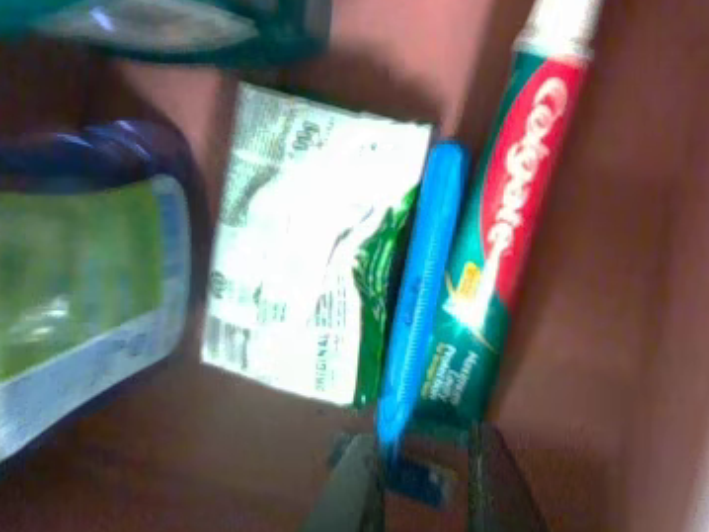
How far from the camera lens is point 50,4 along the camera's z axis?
102mm

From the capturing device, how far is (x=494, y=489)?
75 mm

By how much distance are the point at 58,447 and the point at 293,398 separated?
0.094m

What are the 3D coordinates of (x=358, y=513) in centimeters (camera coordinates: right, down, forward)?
(0.1, 2.7, 7.1)

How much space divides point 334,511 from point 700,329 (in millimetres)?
100

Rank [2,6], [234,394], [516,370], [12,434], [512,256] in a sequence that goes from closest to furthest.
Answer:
[2,6] → [12,434] → [512,256] → [516,370] → [234,394]

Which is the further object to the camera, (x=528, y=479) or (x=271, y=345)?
(x=528, y=479)

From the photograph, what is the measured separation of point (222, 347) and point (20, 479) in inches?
3.77

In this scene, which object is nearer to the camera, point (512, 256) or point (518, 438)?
point (512, 256)

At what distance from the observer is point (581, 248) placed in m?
0.189

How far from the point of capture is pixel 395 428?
19.4cm

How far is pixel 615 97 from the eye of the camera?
7.01 inches

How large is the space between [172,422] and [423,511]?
0.311 feet

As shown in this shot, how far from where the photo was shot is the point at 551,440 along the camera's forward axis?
203 mm

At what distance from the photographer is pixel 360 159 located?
171 millimetres

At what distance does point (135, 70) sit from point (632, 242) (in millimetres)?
167

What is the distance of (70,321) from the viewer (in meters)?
0.156

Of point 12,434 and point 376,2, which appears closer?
point 12,434

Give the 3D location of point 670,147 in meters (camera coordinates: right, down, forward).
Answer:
(0.091, -0.034, 0.177)

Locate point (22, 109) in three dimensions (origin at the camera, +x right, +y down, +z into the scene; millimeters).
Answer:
(-97, -46, 192)

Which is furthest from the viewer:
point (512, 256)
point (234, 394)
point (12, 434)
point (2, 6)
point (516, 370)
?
point (234, 394)

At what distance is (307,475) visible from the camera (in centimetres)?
22.9

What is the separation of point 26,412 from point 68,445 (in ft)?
0.366
